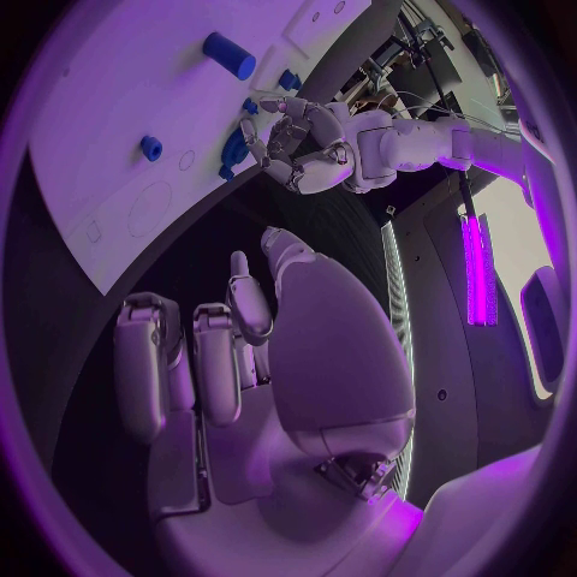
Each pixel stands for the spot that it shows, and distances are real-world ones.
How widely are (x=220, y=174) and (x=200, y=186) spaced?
1.60 inches

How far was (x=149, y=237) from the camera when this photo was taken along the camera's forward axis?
15.8 cm

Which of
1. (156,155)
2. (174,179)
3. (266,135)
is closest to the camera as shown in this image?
(156,155)

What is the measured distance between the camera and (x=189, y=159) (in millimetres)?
146

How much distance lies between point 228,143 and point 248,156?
0.10 metres

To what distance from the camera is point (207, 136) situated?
14.7cm

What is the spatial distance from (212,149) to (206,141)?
2.1 cm

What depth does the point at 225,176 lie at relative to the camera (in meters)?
0.23

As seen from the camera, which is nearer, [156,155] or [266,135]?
[156,155]

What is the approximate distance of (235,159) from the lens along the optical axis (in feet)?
0.69

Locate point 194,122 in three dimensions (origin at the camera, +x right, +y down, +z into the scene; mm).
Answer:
(-90, -134, 115)

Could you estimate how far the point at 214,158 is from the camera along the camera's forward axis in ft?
0.62

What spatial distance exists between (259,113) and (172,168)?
0.524ft

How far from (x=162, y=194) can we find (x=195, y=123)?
72mm

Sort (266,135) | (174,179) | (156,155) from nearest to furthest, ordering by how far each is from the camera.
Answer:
1. (156,155)
2. (174,179)
3. (266,135)

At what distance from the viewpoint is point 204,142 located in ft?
0.50

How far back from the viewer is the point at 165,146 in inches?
4.05

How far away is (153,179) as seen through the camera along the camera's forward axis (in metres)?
0.12

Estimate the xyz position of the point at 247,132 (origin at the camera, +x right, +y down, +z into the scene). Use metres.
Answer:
(-0.051, -0.173, 0.183)

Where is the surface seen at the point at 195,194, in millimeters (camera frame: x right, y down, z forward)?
(-130, -110, 202)

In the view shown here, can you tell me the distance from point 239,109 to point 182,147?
0.09m
